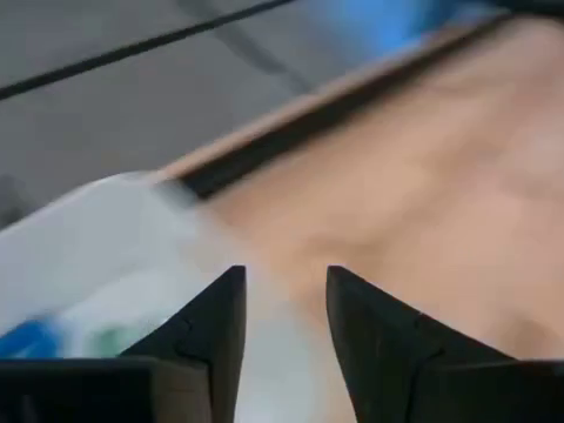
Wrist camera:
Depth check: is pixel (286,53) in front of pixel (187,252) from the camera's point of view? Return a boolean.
False

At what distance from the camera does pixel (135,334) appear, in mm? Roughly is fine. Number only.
203

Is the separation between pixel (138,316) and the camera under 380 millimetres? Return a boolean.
True

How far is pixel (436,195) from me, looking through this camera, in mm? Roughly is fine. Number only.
319

